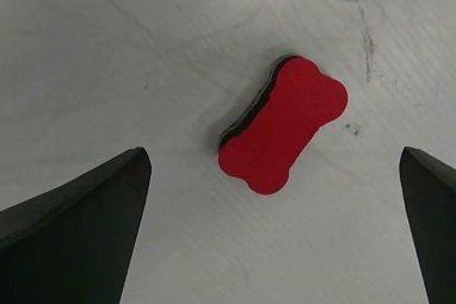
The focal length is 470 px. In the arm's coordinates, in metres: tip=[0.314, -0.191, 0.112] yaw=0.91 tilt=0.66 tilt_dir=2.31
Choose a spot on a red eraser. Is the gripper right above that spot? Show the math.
Red eraser: at (301, 98)
Spot straight below the gripper: (249, 91)
Gap right in the image: about 0.025 m
Gap up in the image: about -0.001 m
Image right, in the arm's axes = (cos(yaw), sin(yaw)) = (cos(0.91), sin(0.91)) = (0.614, 0.790)
Image up, in the arm's axes = (-sin(yaw), cos(yaw)) = (-0.790, 0.614)
Move = gap right * image right + gap up * image up = 0.025 * (0.614, 0.790) + (-0.001) * (-0.790, 0.614) = (0.016, 0.019) m
Target = tip + move = (0.314, -0.191) + (0.016, 0.019) = (0.330, -0.172) m
Distance to move = sqrt(0.016^2 + 0.019^2) = 0.025 m
Lined up (within 0.02 m)? 0.025 >= 0.02, so no
